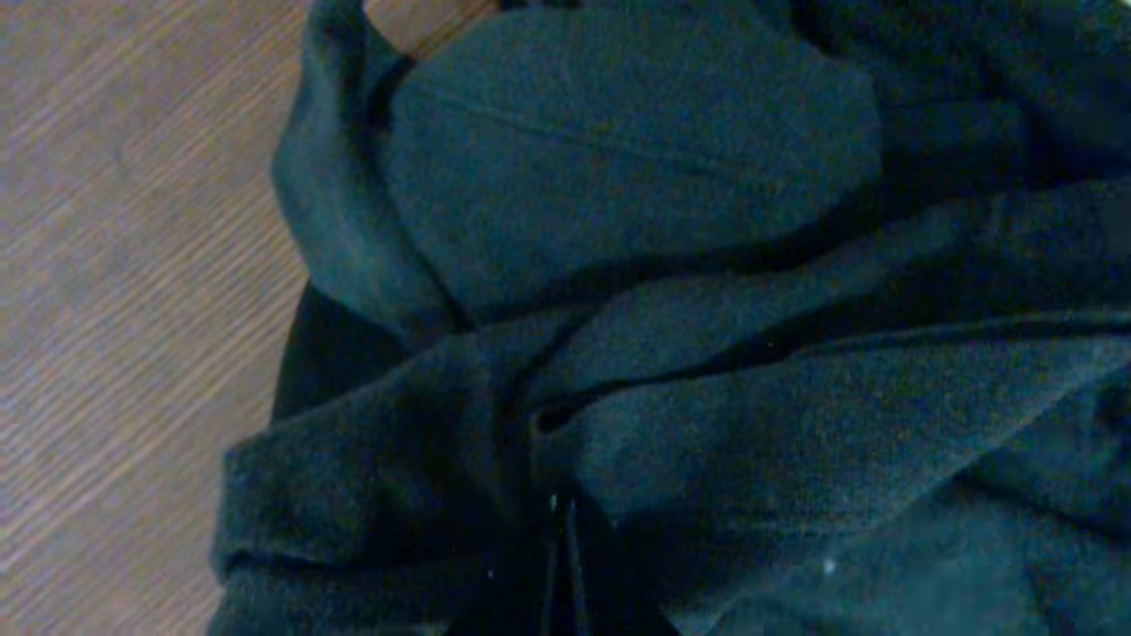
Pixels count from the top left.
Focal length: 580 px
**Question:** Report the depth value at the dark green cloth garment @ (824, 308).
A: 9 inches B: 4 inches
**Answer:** B: 4 inches

